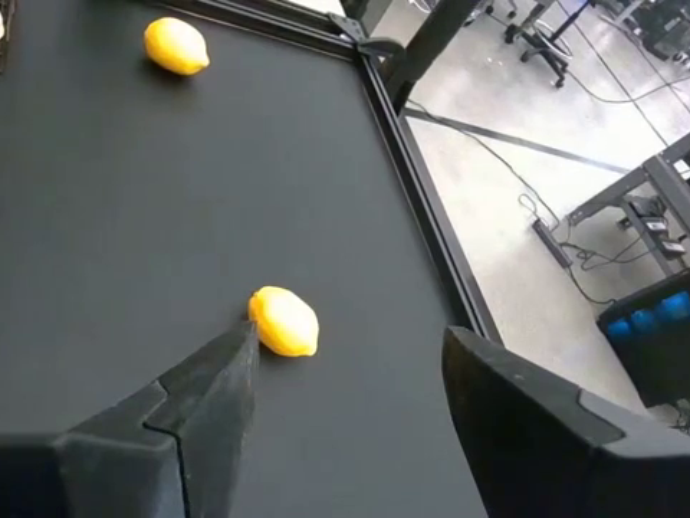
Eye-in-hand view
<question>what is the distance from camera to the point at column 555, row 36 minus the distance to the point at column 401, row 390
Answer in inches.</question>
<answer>I'd say 146.2 in.</answer>
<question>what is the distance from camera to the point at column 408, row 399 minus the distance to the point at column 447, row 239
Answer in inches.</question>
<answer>I'd say -5.7 in.</answer>
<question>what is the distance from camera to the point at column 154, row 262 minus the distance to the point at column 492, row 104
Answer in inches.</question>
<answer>I'd say -110.4 in.</answer>
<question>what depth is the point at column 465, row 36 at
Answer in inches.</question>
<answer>Estimated at 142.6 in.</answer>
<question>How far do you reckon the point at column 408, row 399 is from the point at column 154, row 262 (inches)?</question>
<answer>Somewhere around 10.8 in.</answer>
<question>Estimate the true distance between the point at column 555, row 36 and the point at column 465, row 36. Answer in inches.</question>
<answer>About 43.1 in, straight-line.</answer>
